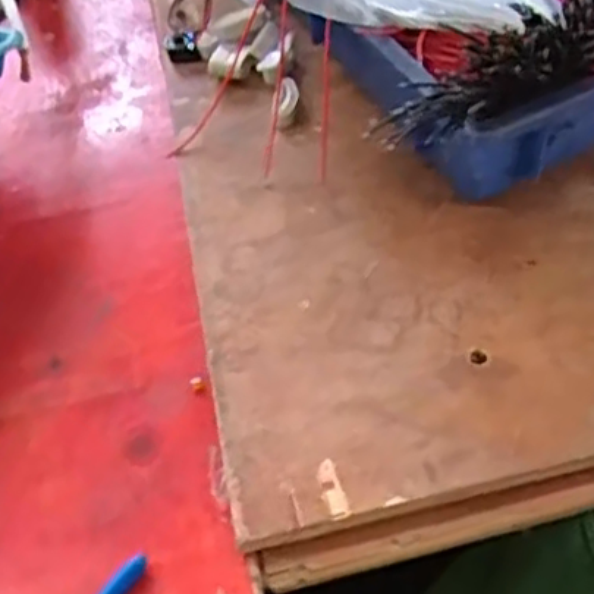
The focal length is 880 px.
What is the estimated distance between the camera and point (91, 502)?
48.8cm

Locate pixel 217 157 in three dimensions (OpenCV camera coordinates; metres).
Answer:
(-0.056, -0.099, 0.621)

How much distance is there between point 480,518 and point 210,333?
0.614ft

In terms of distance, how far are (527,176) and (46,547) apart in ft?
1.162

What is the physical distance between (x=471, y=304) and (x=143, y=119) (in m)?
0.296

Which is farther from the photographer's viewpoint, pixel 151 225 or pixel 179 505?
pixel 151 225

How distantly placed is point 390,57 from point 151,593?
34.1 centimetres

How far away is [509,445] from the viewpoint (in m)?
0.466

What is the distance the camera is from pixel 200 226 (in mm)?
590

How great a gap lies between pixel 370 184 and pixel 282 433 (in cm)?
18.8

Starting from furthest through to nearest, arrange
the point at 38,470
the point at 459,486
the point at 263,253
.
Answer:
the point at 263,253 → the point at 38,470 → the point at 459,486

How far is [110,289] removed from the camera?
57.8 centimetres

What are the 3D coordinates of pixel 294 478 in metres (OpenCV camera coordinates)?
(-0.001, 0.095, 0.471)

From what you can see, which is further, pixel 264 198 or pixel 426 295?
pixel 264 198

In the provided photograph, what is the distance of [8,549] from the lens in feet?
1.574

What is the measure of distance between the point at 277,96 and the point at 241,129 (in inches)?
1.44

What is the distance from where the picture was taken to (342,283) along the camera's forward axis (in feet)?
1.777

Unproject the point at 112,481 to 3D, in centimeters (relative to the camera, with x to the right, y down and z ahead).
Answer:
(-10.0, 10.0, 49.4)

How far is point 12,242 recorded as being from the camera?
0.608 m

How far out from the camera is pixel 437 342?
50.8 cm

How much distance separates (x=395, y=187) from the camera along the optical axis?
1.901 ft

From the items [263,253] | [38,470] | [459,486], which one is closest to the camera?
[459,486]

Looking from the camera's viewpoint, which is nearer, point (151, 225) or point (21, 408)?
point (21, 408)
